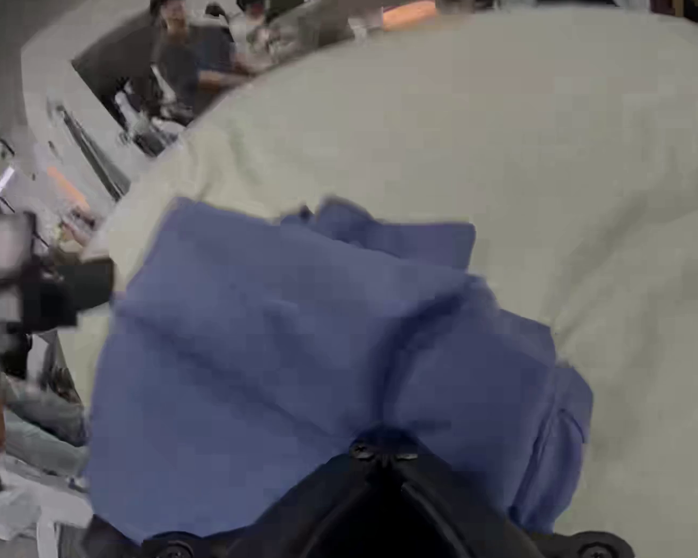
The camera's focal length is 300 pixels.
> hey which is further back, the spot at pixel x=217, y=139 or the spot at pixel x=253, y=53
It's the spot at pixel x=253, y=53.
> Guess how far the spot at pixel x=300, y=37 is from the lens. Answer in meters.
I'd estimate 1.21 m.
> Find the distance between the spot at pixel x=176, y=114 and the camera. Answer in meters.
About 2.48 m from the camera.
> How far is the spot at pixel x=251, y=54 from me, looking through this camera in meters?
Estimated at 1.38 m.
